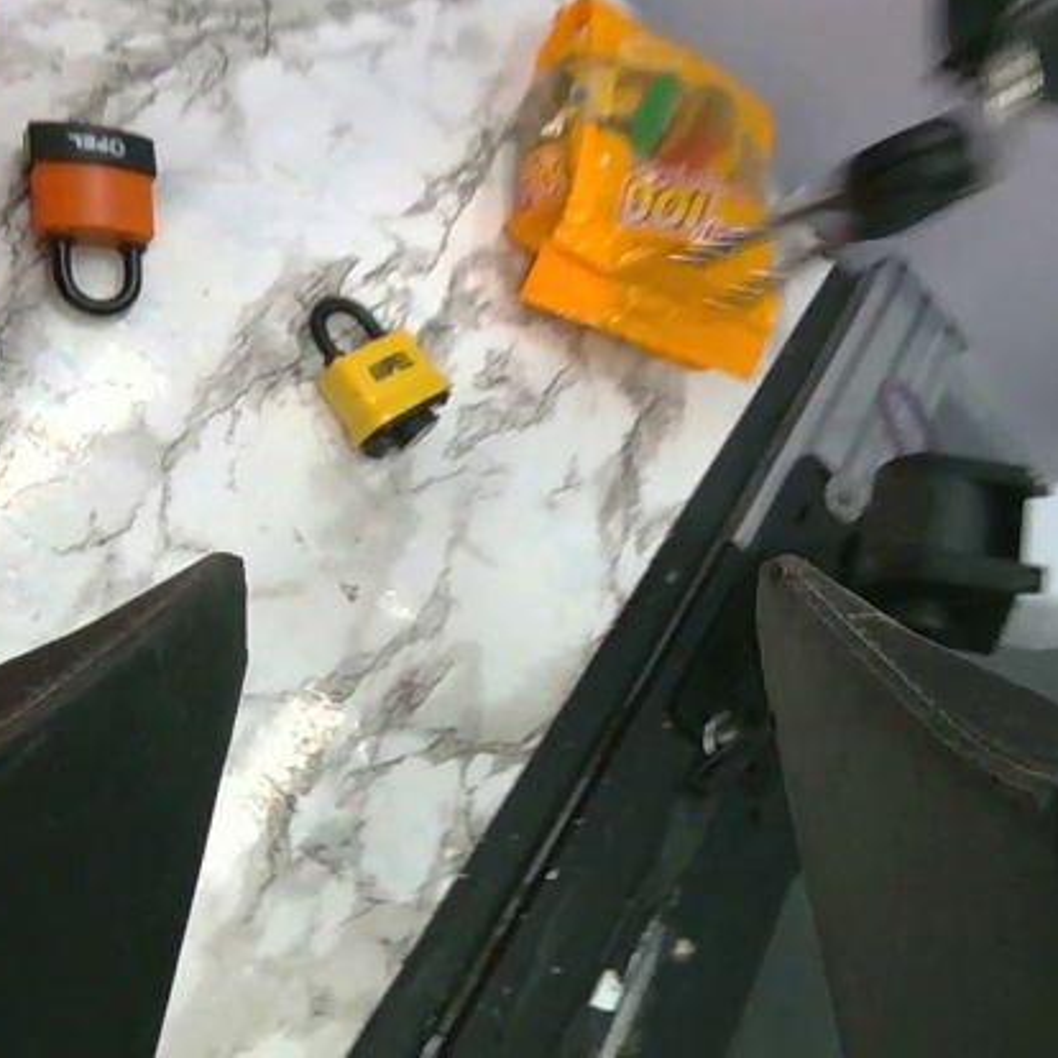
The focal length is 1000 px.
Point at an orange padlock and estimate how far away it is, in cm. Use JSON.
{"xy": [90, 200], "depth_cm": 37.2}
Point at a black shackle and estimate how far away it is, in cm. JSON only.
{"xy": [330, 313], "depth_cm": 42.9}
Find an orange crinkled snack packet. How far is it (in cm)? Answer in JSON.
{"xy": [647, 187], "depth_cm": 49.9}
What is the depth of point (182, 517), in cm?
38.0
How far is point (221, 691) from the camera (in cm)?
13.7
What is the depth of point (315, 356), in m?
0.433
